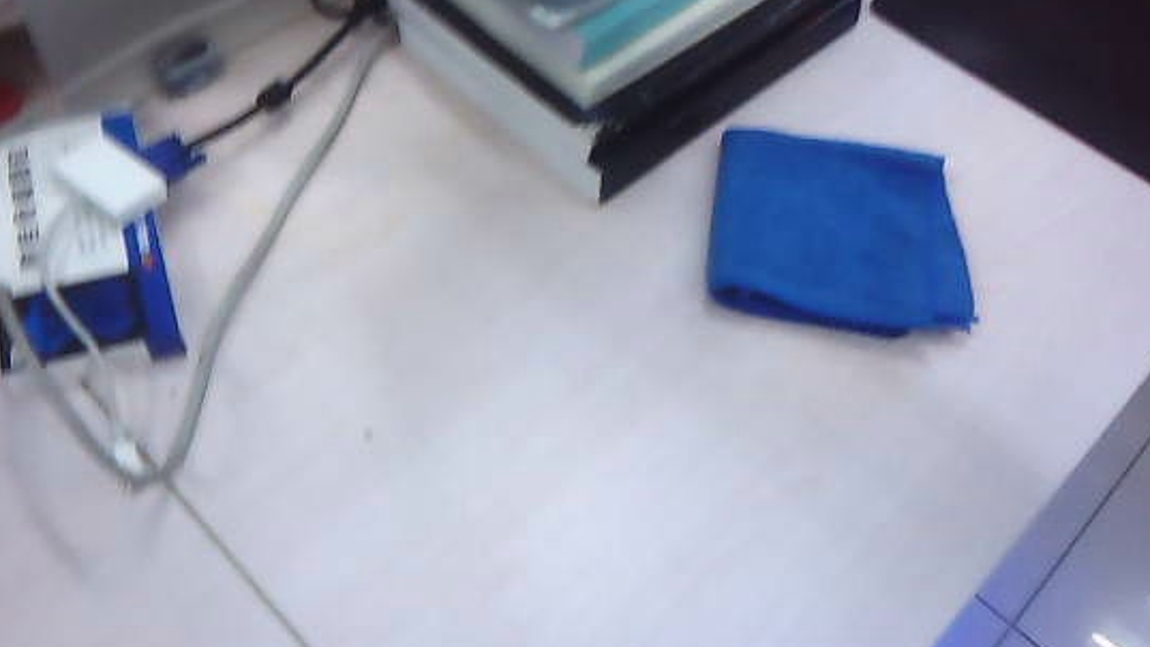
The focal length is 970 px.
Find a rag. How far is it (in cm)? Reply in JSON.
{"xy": [840, 232], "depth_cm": 64.1}
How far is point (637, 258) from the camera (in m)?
0.639
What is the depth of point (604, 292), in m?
0.622
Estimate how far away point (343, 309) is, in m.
0.606
